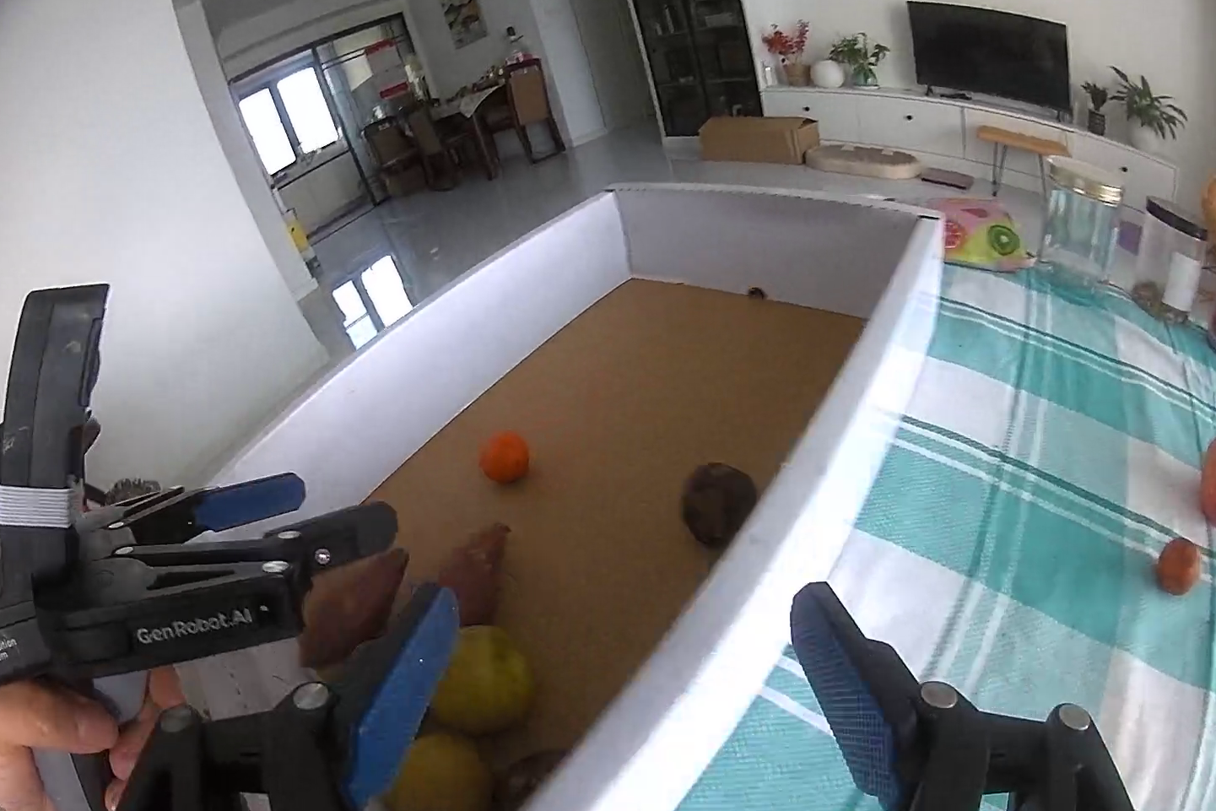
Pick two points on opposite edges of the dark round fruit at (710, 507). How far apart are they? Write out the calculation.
Real size ≈ 4.1 cm
Endpoints: (694, 536), (735, 468)
Apparent size = sqrt((735 - 694)^2 + (536 - 468)^2) = 79 px
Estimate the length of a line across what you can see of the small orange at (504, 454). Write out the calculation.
Real size ≈ 3.3 cm
Endpoints: (504, 431), (504, 483)
Apparent size = 483 - 431 = 52 px
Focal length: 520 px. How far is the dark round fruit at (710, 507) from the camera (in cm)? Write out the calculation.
Depth = focal length * real size / apparent size = 520 * 4.1 / 79 = 27.0 cm
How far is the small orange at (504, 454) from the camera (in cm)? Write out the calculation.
Depth = focal length * real size / apparent size = 520 * 3.3 / 52 = 33.0 cm
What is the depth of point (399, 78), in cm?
394.0
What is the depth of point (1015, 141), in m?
1.51
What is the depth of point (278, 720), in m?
0.06
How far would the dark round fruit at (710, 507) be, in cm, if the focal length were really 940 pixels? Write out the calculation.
Depth = focal length * real size / apparent size = 940 * 4.1 / 79 = 48.8 cm
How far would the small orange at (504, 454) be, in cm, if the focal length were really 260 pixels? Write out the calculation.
Depth = focal length * real size / apparent size = 260 * 3.3 / 52 = 16.5 cm
